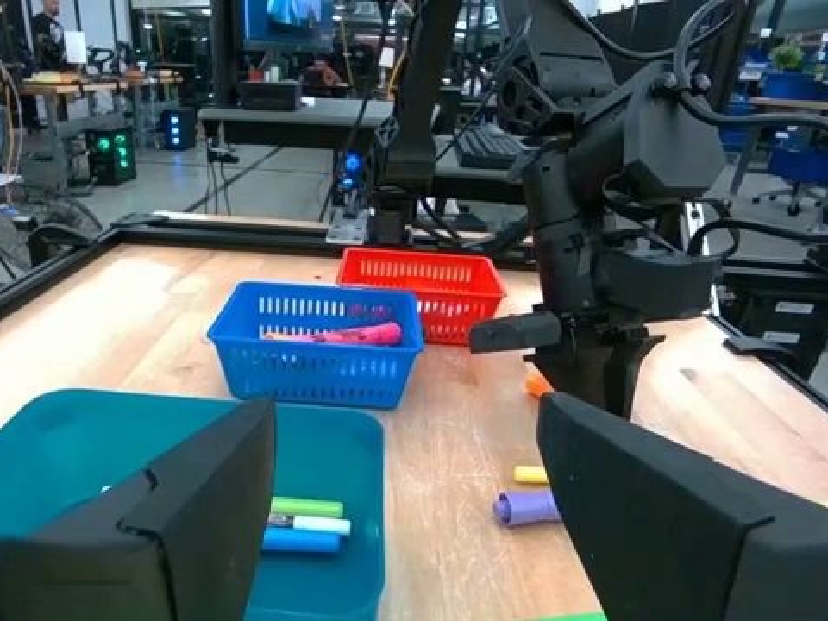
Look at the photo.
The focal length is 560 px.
Query: If this photo were flipped top-to-bottom, which side of the yellow marker seen at (528, 473) would the green marker seen at (309, 508) be on: right or left?
Result: left
Query: Suppose the green marker seen at (309, 508) and the yellow marker seen at (528, 473) switched positions. On which side of the yellow marker seen at (528, 473) would the green marker seen at (309, 508) then be, right or left?
Result: right
